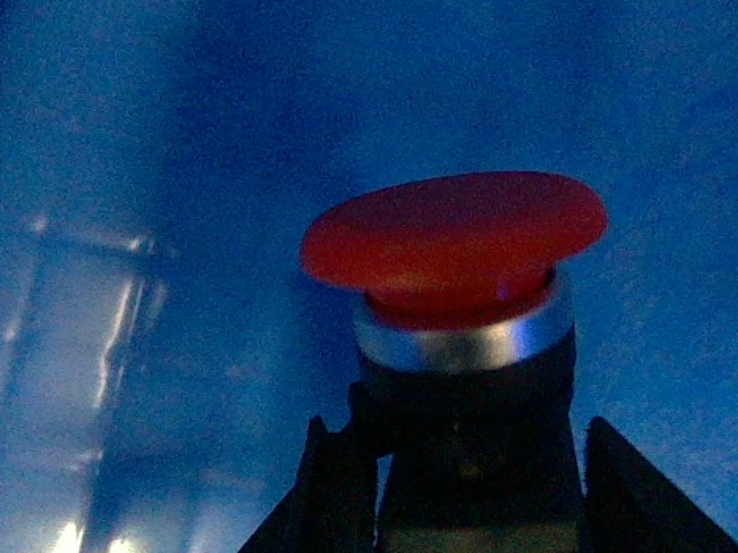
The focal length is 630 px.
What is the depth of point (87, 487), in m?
0.15
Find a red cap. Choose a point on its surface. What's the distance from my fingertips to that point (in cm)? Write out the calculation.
Where the fingertips would meet: at (479, 436), depth ~ 10.0 cm
Red cap: at (455, 247), depth ~ 7.6 cm
Ahead = object depth - fingertip depth = 7.6 - 10.0 = -2.4 cm
Right of the fingertips ~ -0.5 cm
Down from the fingertips ~ -2.8 cm
Straight-line distance = sqrt(ahead**2 + right**2 + down**2) = sqrt((-2.4)**2 + (-0.5)**2 + (-2.8)**2) = 3.7 cm
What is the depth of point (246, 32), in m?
0.15
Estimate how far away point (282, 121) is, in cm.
15.6
